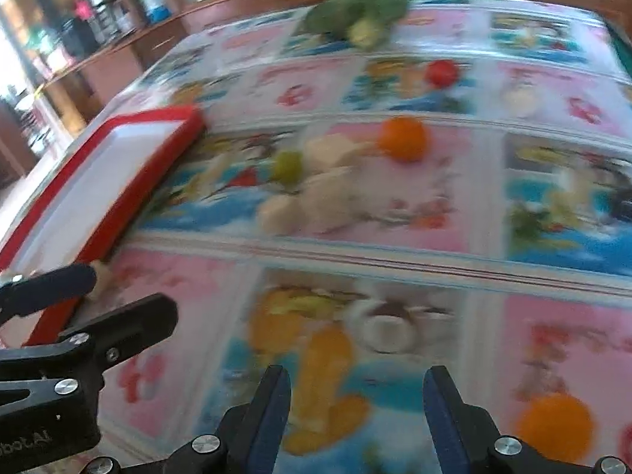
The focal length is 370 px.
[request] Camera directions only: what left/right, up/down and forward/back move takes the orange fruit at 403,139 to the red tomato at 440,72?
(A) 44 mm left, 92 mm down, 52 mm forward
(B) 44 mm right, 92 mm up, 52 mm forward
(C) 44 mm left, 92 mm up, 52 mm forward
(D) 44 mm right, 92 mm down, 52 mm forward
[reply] B
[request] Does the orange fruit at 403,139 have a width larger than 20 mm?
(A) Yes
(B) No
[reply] A
